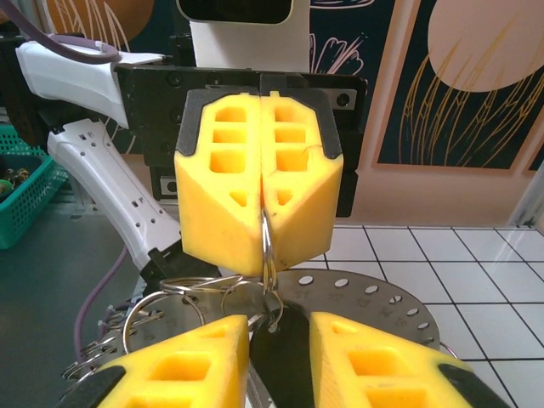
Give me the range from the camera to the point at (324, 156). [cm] ~10.1 cm
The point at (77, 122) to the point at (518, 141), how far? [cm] ~82.2 cm
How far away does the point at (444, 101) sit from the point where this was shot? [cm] ~65.3 cm
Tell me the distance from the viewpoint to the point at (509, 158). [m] ~0.732 m
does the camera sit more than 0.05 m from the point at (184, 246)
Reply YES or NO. YES
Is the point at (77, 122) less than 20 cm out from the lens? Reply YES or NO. NO
